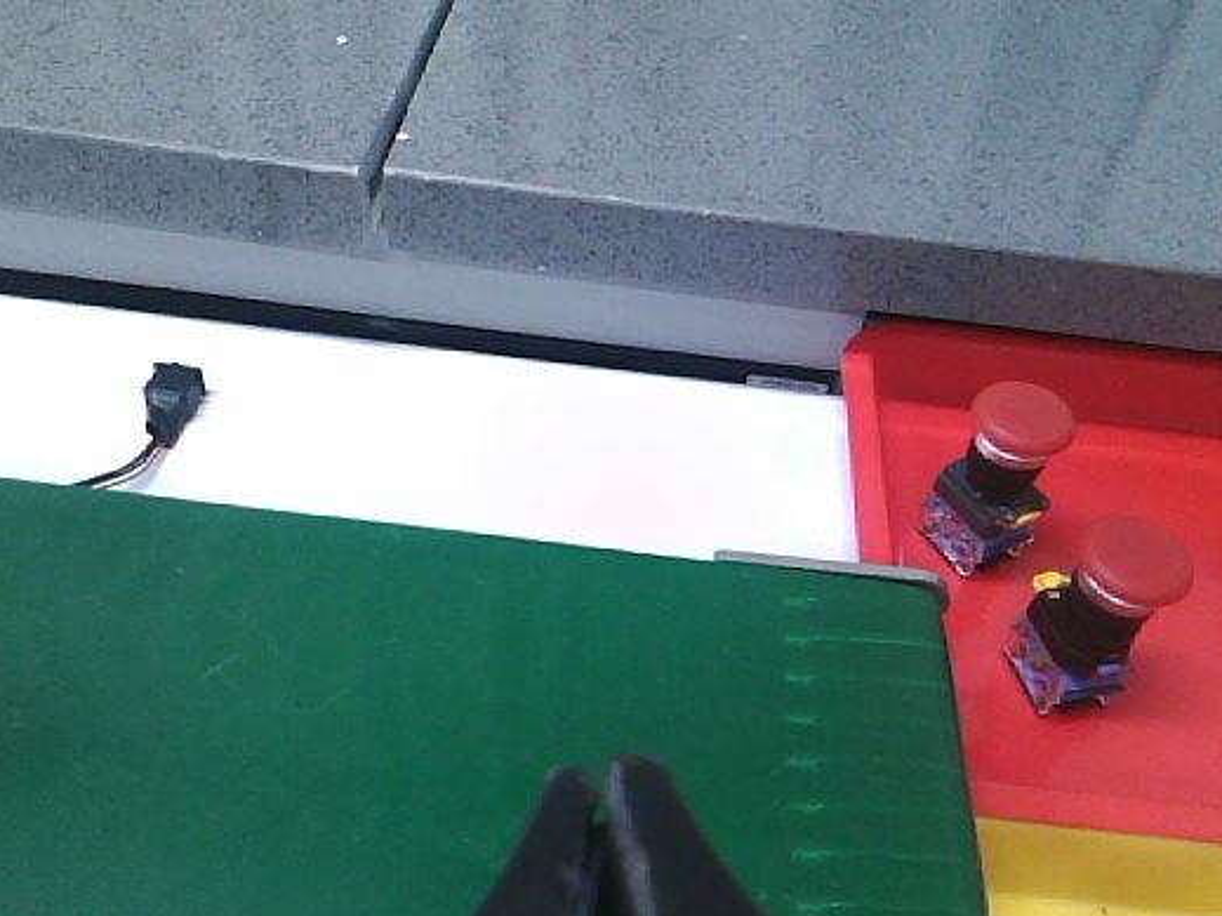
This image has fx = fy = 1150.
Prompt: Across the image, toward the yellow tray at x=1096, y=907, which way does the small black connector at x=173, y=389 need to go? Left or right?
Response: right

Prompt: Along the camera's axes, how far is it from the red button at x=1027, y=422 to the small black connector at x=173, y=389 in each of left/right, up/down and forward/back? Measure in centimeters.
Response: left by 34.8 centimeters, up by 2.2 centimeters, forward by 7.7 centimeters

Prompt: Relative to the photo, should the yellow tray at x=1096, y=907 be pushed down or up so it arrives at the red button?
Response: up

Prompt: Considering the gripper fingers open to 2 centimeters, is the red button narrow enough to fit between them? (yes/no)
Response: no

